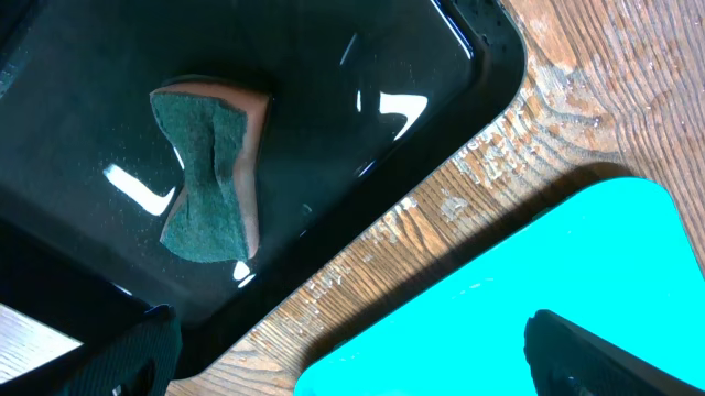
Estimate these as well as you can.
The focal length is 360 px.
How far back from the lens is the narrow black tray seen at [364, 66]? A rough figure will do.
approximately 19 centimetres
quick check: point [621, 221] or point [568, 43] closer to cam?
point [568, 43]
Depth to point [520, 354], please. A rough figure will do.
approximately 29 centimetres
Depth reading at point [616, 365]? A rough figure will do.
approximately 6 centimetres
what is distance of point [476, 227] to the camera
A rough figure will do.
approximately 24 centimetres
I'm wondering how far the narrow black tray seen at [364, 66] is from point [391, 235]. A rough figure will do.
approximately 11 centimetres
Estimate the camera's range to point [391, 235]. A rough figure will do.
approximately 24 centimetres
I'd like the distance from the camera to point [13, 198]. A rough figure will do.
approximately 20 centimetres
